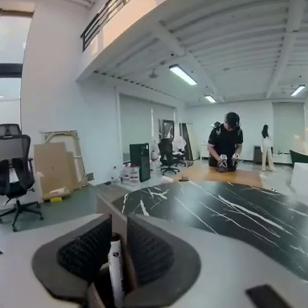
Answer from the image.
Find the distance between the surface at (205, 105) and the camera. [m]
approximately 6.17m
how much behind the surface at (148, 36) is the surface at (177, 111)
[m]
approximately 4.47m
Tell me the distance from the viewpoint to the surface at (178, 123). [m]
approximately 6.44m
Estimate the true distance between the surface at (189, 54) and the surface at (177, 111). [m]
approximately 3.87m
